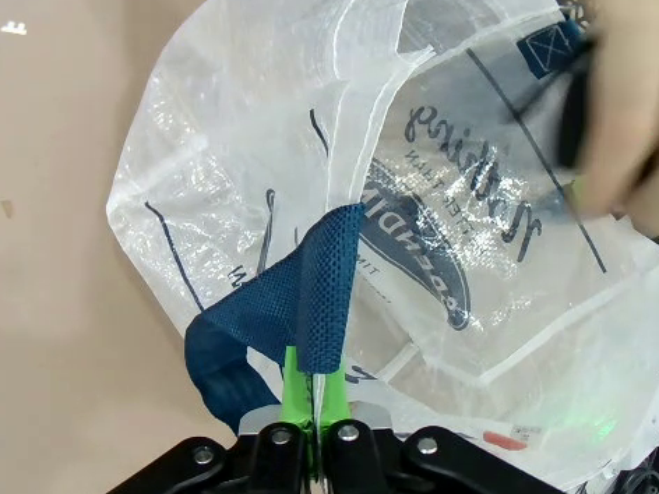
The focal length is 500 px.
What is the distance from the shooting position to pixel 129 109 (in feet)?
1.197

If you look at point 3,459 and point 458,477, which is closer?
point 458,477

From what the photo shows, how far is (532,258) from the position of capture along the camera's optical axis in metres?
0.251

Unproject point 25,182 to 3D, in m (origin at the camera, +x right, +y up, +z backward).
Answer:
(-0.225, 0.049, -0.326)

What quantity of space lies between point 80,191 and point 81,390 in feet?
0.479

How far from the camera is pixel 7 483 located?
0.963ft

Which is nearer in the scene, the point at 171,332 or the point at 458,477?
the point at 458,477

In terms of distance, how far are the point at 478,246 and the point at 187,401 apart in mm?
247

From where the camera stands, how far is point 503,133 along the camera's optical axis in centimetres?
24.2

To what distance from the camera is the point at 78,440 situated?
1.063ft

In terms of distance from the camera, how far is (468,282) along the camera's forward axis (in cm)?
25.1

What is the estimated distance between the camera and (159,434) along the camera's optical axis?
0.351m

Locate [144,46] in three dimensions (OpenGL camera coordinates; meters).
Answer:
(-0.152, 0.164, -0.373)

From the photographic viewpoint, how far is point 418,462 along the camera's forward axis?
0.327 feet

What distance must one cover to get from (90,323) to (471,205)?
27.4cm

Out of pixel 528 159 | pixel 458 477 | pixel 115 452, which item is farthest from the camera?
pixel 115 452

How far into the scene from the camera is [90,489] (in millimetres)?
321

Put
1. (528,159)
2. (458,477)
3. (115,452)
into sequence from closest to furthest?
1. (458,477)
2. (528,159)
3. (115,452)

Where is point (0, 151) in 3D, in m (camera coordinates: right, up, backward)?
(-0.246, 0.073, -0.319)

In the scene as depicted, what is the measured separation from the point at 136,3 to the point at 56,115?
118mm

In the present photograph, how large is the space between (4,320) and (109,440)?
11.8 centimetres

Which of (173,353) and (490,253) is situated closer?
(490,253)

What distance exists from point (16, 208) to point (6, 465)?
190mm
